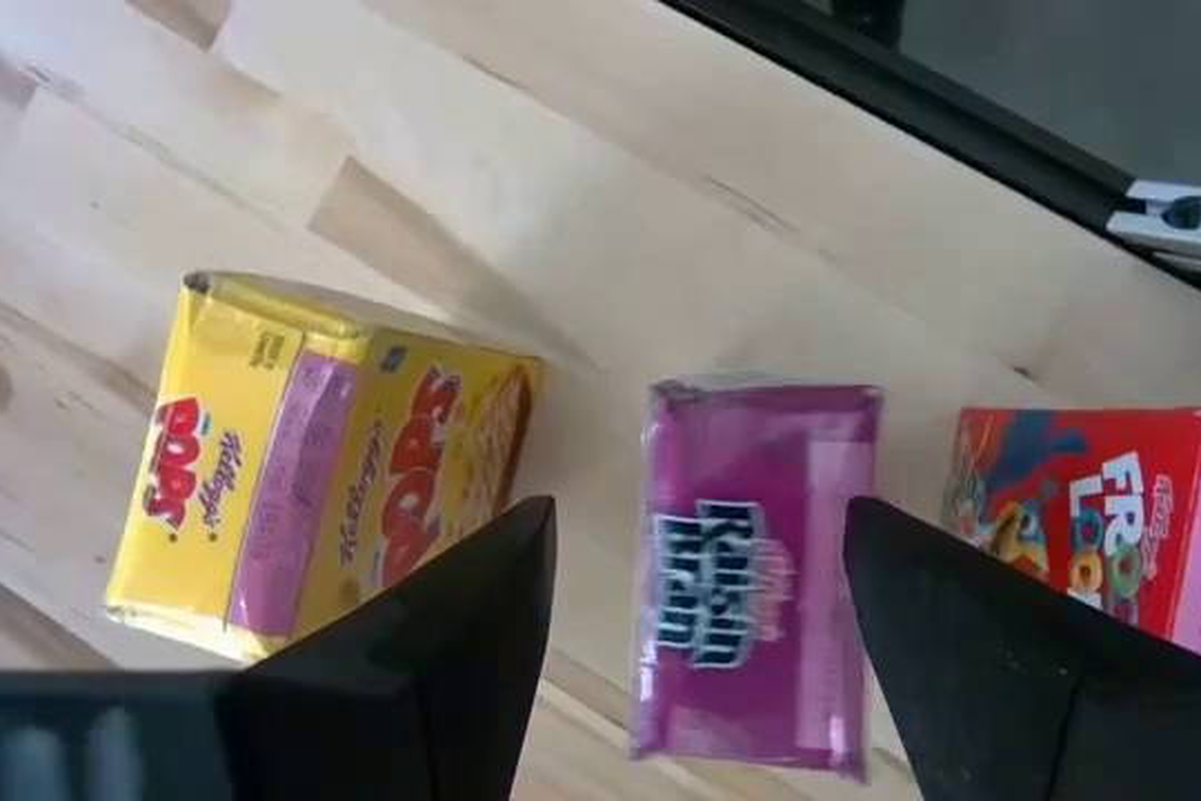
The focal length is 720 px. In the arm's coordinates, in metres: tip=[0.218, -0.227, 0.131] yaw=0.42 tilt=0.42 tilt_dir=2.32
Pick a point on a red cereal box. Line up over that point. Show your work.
Red cereal box: at (1166, 510)
Spot straight below the gripper: (719, 515)
Offset right in the image ≈ 0.079 m
Offset up in the image ≈ 0.001 m
Image right, in the arm's axes = (cos(yaw), sin(yaw)) = (cos(0.42), sin(0.42)) = (0.913, 0.408)
Image up, in the arm's axes = (-sin(yaw), cos(yaw)) = (-0.408, 0.913)
Move = offset right × image right + offset up × image up = 0.079 × (0.913, 0.408) + 0.001 × (-0.408, 0.913) = (0.072, 0.033) m
Target = tip + move = (0.218, -0.227) + (0.072, 0.033) = (0.290, -0.194) m
Distance to move = √(0.072² + 0.033²) = 0.079 m
Already lined up (within 0.02 m)? 0.079 ≥ 0.02, so no
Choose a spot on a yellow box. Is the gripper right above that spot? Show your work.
Yellow box: at (341, 421)
Spot straight below the gripper: (719, 515)
Offset right in the image ≈ -0.074 m
Offset up in the image ≈ 0.018 m
Image right, in the arm's axes = (cos(yaw), sin(yaw)) = (cos(0.42), sin(0.42)) = (0.913, 0.408)
Image up, in the arm's axes = (-sin(yaw), cos(yaw)) = (-0.408, 0.913)
Move = offset right × image right + offset up × image up = -0.074 × (0.913, 0.408) + 0.018 × (-0.408, 0.913) = (-0.075, -0.014) m
Target = tip + move = (0.218, -0.227) + (-0.075, -0.014) = (0.143, -0.241) m
Distance to move = √((-0.075)² + (-0.014)²) = 0.076 m
Lined up (within 0.02 m)? 0.076 ≥ 0.02, so no
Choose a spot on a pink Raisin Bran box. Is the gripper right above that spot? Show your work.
Pink Raisin Bran box: at (752, 664)
Spot straight below the gripper: (719, 515)
Offset right in the image ≈ 0.006 m
Offset up in the image ≈ -0.027 m
Image right, in the arm's axes = (cos(yaw), sin(yaw)) = (cos(0.42), sin(0.42)) = (0.913, 0.408)
Image up, in the arm's axes = (-sin(yaw), cos(yaw)) = (-0.408, 0.913)
Move = offset right × image right + offset up × image up = 0.006 × (0.913, 0.408) + (-0.027) × (-0.408, 0.913) = (0.016, -0.022) m
Target = tip + move = (0.218, -0.227) + (0.016, -0.022) = (0.234, -0.249) m
Distance to move = √(0.016² + (-0.022)²) = 0.027 m
Lined up (within 0.02 m)? 0.027 ≥ 0.02, so no
